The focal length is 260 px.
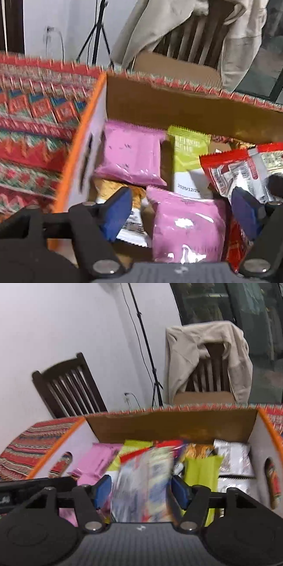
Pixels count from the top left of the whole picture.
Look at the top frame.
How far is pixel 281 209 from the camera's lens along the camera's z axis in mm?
88

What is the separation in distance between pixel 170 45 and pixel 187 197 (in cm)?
93.2

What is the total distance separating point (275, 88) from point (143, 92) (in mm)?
1971

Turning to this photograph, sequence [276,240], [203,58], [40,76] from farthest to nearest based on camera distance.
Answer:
[203,58], [40,76], [276,240]

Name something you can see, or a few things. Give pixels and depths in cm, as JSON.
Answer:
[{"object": "red packet", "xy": [229, 171], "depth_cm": 22.7}, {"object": "pink packet", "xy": [188, 226], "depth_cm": 19.3}, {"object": "tripod", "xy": [102, 13], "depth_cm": 132.2}, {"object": "green-and-white packet", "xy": [188, 161], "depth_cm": 27.0}, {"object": "open cardboard box", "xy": [129, 102], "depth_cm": 31.1}, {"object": "beige jacket", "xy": [202, 2], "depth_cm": 89.5}]

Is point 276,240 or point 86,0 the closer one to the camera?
point 276,240

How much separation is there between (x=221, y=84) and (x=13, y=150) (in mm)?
879

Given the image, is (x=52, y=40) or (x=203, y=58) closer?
(x=203, y=58)

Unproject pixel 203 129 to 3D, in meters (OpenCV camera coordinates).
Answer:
(0.081, -0.015, 0.330)

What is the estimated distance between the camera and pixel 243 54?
38.79 inches

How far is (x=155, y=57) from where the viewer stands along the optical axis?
1006mm

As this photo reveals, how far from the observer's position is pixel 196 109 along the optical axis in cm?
31.3

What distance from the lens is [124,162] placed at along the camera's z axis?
0.254 m

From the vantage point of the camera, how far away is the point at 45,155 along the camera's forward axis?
0.269 meters

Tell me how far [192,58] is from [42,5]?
78.3 centimetres

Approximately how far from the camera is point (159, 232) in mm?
187

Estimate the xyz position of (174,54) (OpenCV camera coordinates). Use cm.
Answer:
(13.7, -37.4, 106.0)

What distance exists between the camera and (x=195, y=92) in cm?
30.1
